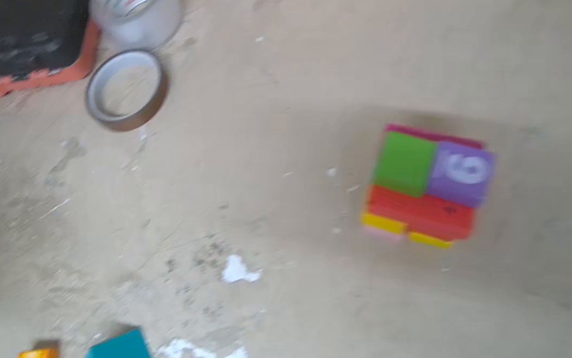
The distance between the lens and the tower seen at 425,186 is twenty-three centimetres.
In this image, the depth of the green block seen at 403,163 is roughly twenty-four centimetres.
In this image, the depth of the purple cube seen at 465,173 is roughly twenty-three centimetres.
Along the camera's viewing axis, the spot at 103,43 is forty-two centimetres out.
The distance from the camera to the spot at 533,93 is thirty-three centimetres.
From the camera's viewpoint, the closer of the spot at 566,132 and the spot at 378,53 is the spot at 566,132.
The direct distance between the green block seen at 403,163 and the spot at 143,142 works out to twenty-five centimetres.
